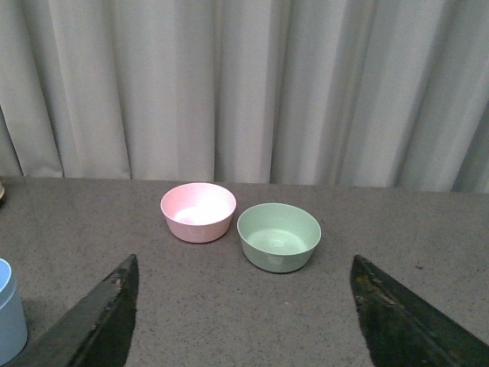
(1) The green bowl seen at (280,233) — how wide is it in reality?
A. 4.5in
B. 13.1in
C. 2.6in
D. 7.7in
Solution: A. 4.5in
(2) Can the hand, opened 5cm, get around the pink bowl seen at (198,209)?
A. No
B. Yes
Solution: A. No
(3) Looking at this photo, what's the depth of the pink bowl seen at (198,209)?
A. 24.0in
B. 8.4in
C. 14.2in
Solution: A. 24.0in
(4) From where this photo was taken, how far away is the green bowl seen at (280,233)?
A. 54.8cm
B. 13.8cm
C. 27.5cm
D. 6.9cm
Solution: A. 54.8cm
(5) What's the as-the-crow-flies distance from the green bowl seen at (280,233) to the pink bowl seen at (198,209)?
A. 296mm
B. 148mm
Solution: B. 148mm
